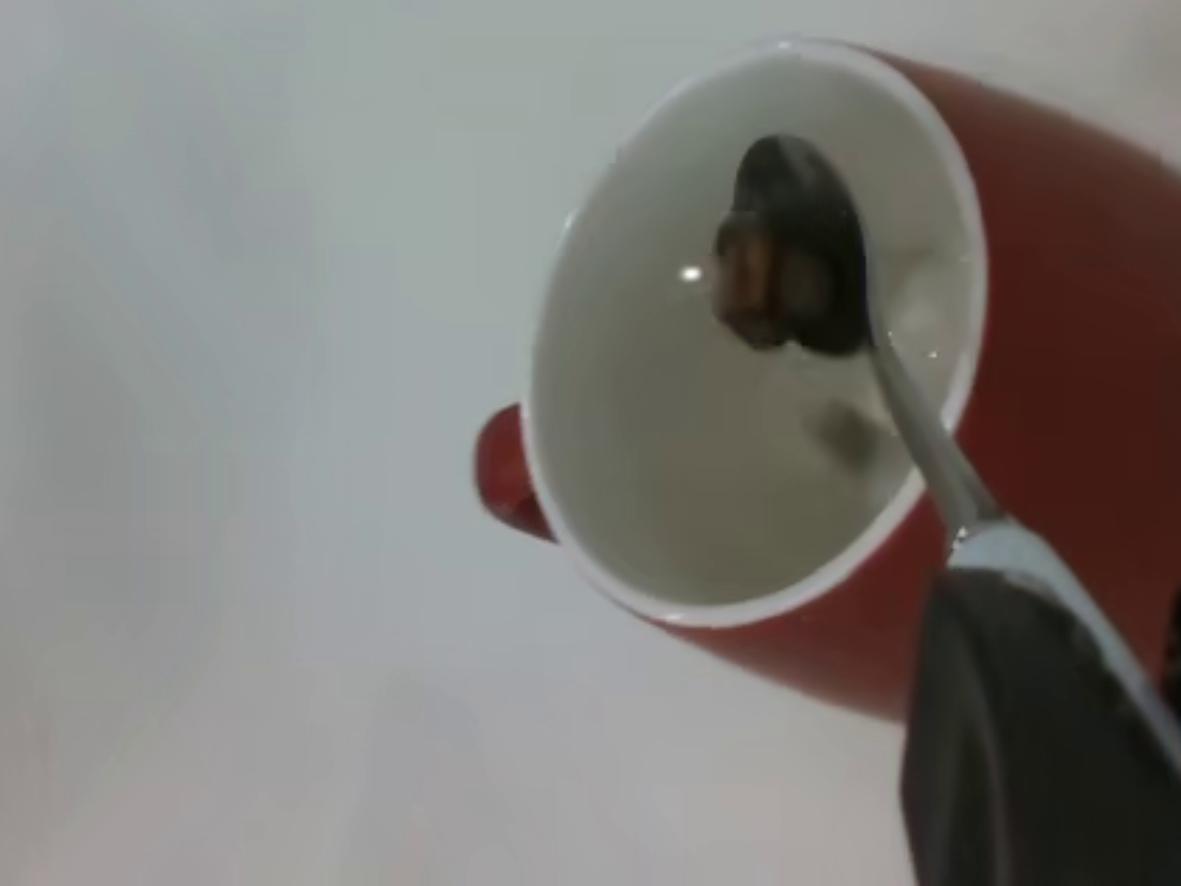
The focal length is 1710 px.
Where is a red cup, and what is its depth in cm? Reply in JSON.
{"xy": [1106, 338], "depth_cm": 20.8}
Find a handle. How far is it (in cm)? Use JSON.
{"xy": [501, 465], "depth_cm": 27.6}
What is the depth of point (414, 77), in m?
0.446
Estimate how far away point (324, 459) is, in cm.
42.8
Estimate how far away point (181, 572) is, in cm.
46.4
